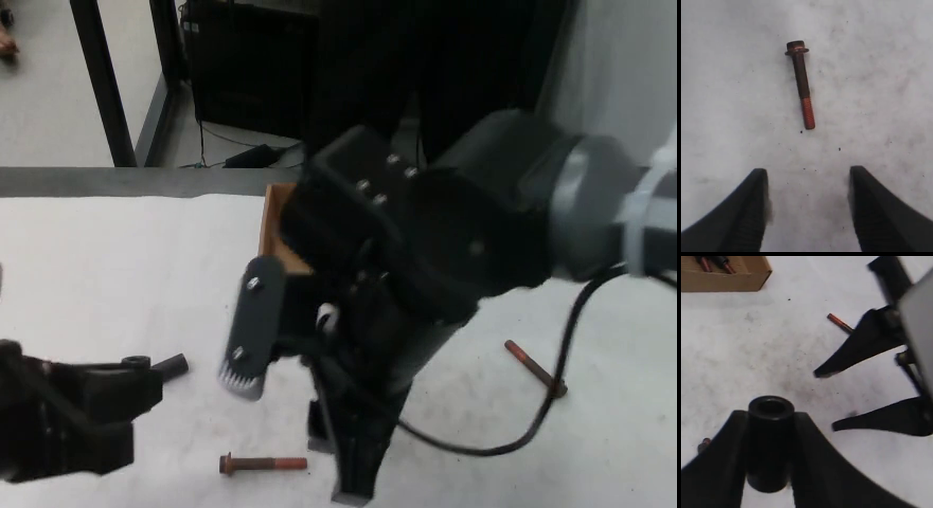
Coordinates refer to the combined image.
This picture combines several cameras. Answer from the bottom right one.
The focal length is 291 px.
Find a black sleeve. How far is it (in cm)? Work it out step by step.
Pixel: (768, 458)
Edge pixels: (769, 493), (772, 396)
Apparent size = sqrt((772 - 769)^2 + (493 - 396)^2) = 97 px
Real size ≈ 3.7 cm
Distance from the camera = focal length * real size / apparent size = 291 * 3.7 / 97 = 11.1 cm
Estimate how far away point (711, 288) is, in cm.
38.8
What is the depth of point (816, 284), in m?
0.520
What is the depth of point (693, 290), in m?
0.378
